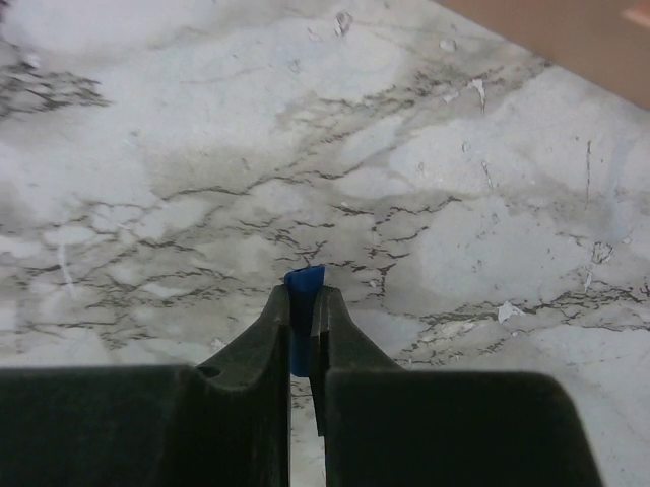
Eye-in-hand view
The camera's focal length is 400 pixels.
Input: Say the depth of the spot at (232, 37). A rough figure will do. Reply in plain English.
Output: The scene depth at the spot at (232, 37) is 6 inches.
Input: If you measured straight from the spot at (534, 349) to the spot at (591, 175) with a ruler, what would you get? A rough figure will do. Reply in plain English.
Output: The spot at (534, 349) and the spot at (591, 175) are 3 inches apart.
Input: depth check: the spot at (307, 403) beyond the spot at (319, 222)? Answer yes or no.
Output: no
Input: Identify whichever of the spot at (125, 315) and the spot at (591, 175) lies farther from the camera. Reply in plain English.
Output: Comparing how far the spot at (125, 315) and the spot at (591, 175) are from the camera, the farther is the spot at (125, 315).
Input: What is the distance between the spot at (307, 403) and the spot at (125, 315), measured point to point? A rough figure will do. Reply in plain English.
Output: The segment joining the spot at (307, 403) and the spot at (125, 315) has a length of 6 inches.
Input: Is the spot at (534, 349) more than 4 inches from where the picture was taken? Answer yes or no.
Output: yes
